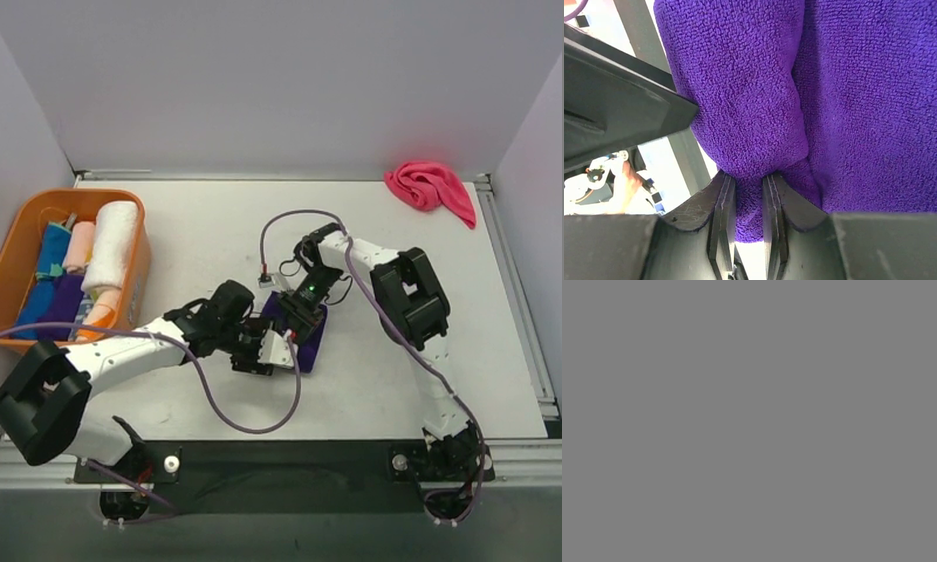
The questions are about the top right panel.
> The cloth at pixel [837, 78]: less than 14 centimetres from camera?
Yes
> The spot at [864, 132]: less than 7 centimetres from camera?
No
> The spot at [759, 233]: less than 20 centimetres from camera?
Yes
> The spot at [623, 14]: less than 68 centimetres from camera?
Yes
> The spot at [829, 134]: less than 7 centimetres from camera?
No
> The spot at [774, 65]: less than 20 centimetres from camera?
Yes
